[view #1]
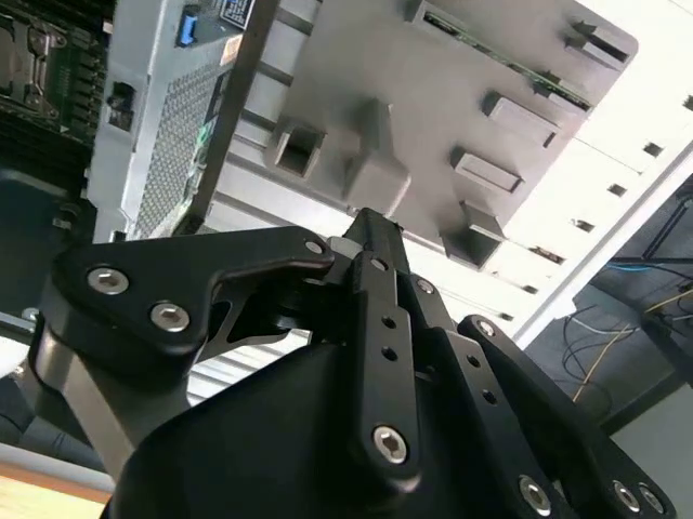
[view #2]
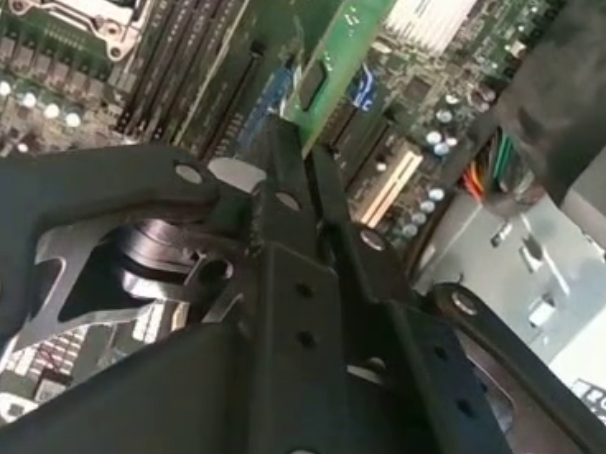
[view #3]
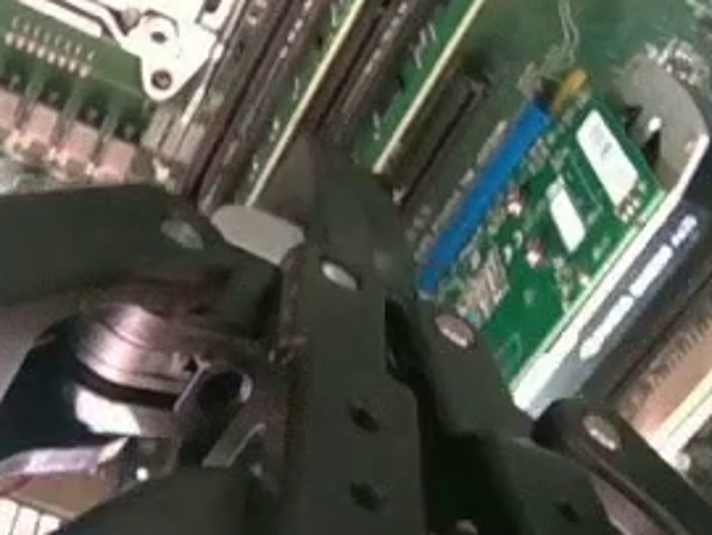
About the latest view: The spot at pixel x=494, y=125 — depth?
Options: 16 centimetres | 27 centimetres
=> 27 centimetres
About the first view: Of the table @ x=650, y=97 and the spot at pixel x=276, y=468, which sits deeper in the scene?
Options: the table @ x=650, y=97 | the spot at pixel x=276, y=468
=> the table @ x=650, y=97
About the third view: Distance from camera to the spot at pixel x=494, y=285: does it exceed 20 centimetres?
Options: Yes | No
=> Yes
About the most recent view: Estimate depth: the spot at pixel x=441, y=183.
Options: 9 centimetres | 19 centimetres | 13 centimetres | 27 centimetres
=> 27 centimetres
